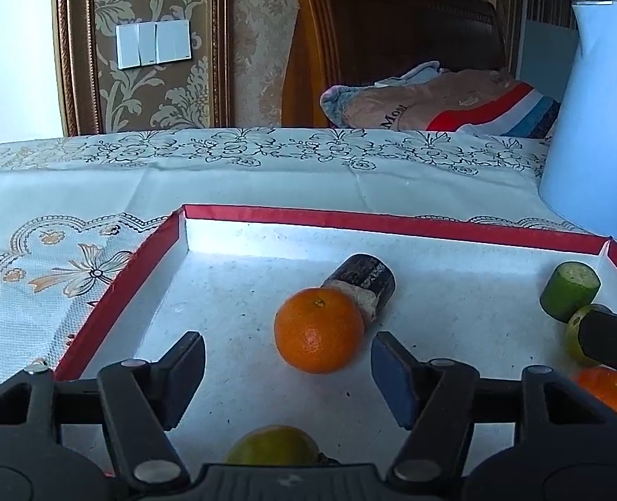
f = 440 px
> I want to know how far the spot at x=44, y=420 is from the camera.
6.8 cm
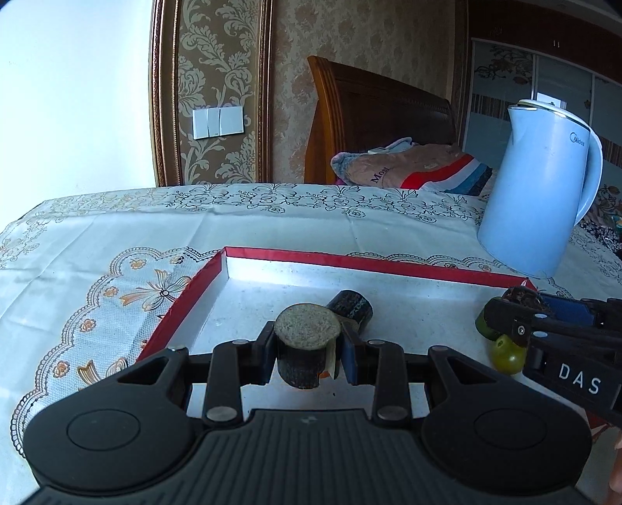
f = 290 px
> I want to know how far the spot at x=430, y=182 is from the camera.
101.0 cm
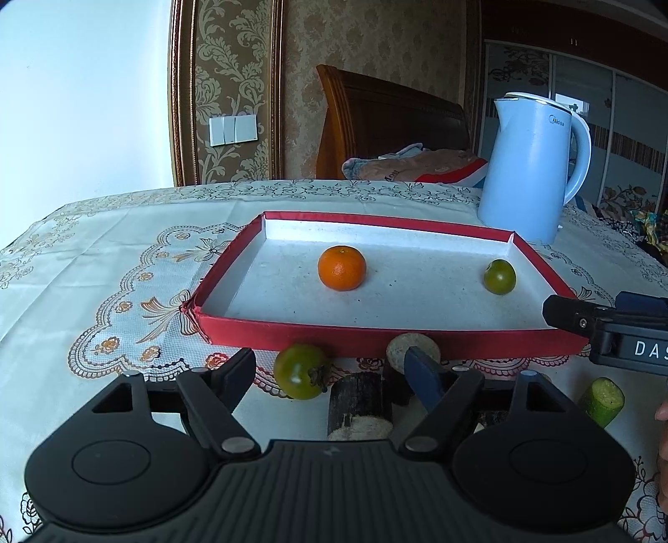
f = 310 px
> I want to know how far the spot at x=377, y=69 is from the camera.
135.4 cm
